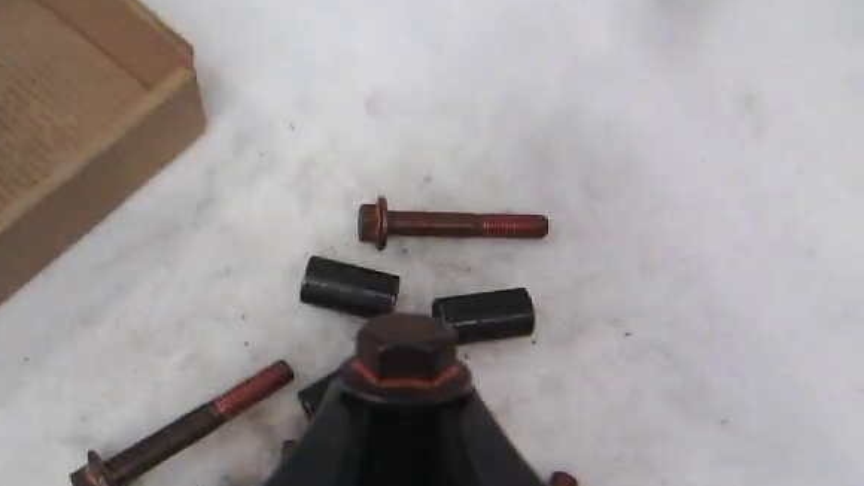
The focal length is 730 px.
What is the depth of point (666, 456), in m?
0.273
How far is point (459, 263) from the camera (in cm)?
30.3
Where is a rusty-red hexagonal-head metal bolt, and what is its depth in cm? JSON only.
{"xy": [405, 348], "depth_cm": 10.4}
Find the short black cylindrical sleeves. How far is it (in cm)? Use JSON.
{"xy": [347, 286], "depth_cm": 27.6}
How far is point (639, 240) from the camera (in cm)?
31.8
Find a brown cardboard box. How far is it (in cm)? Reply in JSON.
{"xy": [60, 219], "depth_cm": 26.1}
